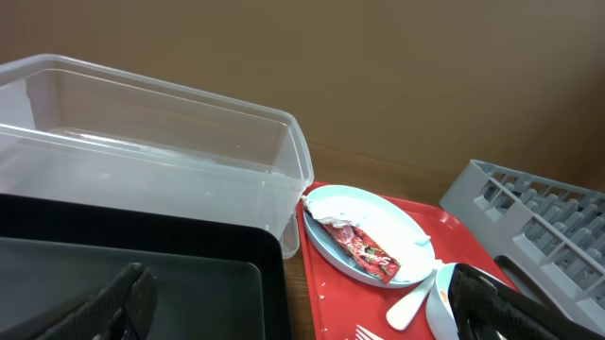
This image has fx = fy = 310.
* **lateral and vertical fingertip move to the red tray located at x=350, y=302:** 0.049 metres right, 0.189 metres down
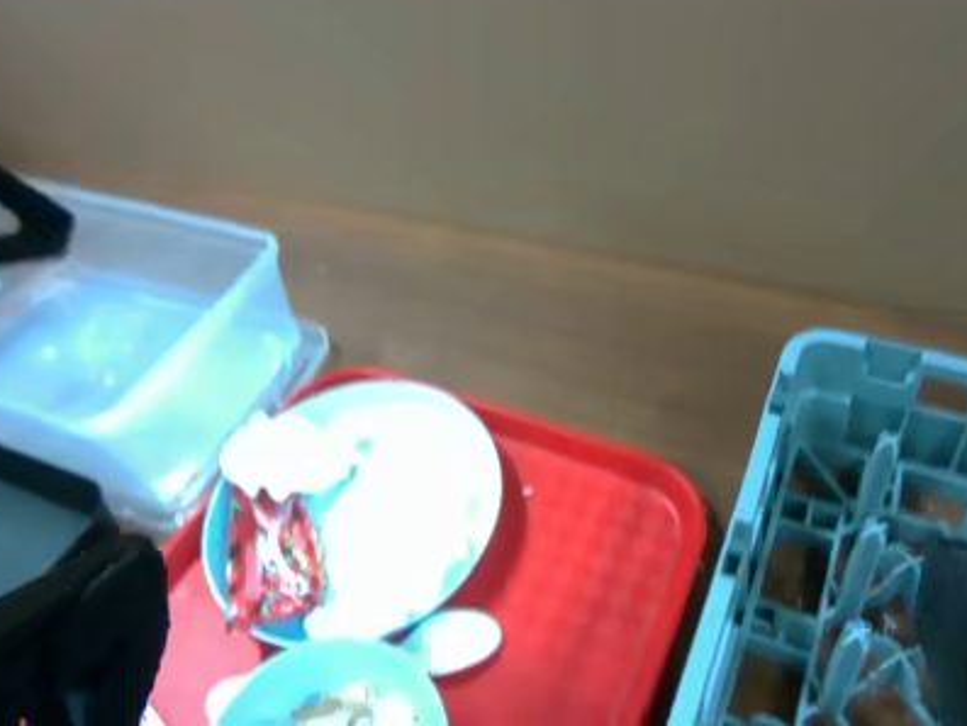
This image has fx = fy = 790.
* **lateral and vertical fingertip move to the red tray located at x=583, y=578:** 0.023 metres right, 0.268 metres down
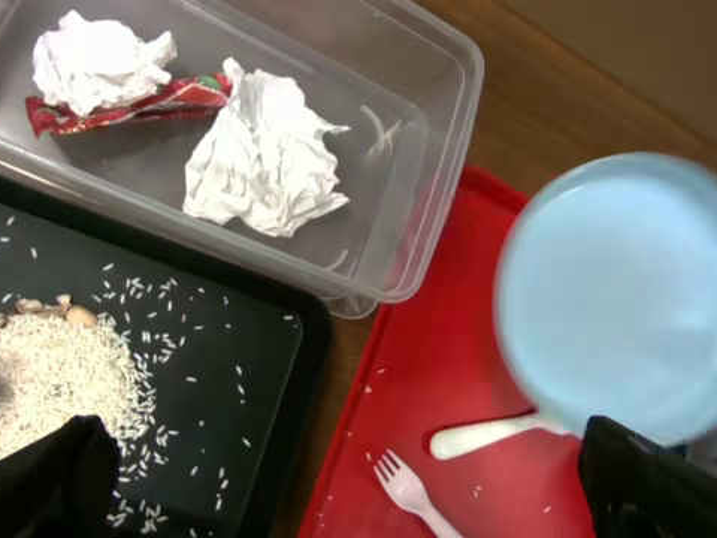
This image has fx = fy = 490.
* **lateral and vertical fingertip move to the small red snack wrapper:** 0.106 metres left, 0.034 metres up
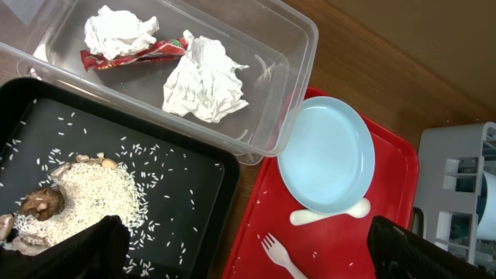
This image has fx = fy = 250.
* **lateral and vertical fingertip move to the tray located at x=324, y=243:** 0.120 metres right, 0.247 metres down
